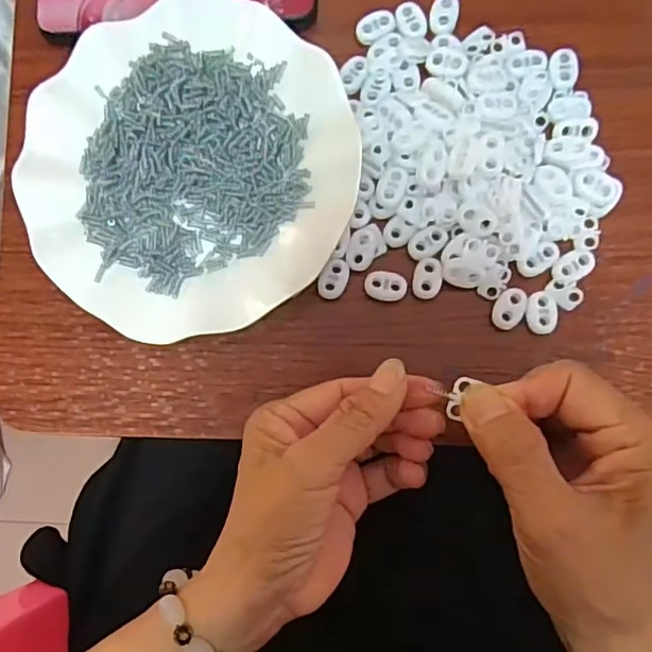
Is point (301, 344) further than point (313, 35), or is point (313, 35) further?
point (313, 35)

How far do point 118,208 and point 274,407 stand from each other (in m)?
0.16

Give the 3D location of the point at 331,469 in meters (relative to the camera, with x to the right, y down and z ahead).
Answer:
(0.002, 0.059, 0.234)

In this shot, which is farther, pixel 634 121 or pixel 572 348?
pixel 634 121

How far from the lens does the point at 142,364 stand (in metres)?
0.34

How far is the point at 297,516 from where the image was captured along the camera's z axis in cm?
22.8

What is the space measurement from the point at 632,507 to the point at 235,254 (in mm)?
229

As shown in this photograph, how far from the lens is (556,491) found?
0.23 metres

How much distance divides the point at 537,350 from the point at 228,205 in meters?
0.19

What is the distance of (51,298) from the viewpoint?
346 millimetres

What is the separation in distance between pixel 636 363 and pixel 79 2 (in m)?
0.38

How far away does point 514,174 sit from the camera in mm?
349

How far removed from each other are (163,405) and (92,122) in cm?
16.7

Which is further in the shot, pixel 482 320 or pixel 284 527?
pixel 482 320

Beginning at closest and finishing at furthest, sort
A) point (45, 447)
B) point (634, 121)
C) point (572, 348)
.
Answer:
point (572, 348) < point (634, 121) < point (45, 447)

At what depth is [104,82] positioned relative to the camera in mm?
356

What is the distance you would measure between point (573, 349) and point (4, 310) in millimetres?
322

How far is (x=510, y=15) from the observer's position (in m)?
0.38

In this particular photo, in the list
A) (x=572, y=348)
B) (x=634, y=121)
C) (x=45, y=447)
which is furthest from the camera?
(x=45, y=447)

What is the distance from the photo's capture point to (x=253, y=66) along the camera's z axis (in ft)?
1.17

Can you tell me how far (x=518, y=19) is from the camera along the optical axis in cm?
38.2

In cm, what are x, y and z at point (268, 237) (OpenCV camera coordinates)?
(-3.5, -4.7, 34.4)

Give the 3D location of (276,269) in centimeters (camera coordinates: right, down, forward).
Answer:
(-2.9, -2.9, 33.4)
